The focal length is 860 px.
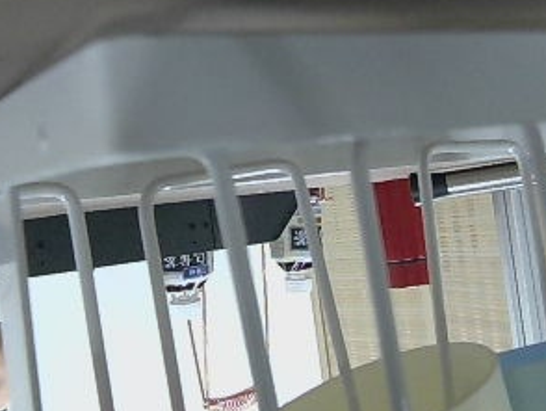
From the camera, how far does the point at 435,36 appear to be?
4.55 inches

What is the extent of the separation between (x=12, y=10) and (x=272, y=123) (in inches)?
1.24

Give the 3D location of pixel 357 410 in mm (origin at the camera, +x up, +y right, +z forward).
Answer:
(-56, 23, 239)

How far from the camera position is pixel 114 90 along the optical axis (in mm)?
96

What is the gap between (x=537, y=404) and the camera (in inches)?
10.11

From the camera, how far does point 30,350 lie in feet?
0.478

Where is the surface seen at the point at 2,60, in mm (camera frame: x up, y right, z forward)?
(19, -35, 112)

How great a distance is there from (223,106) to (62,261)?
63.4 cm

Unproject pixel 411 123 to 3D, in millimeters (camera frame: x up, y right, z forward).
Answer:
(11, 18, 113)

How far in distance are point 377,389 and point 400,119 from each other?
0.163 metres

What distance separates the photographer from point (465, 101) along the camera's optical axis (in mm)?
118

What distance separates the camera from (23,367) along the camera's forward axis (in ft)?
0.479

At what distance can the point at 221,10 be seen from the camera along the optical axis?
0.324 ft

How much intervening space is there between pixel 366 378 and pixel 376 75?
0.570 feet

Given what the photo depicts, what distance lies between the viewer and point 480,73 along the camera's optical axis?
120 mm

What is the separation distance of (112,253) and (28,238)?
0.072m

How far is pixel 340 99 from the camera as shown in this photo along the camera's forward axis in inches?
4.19
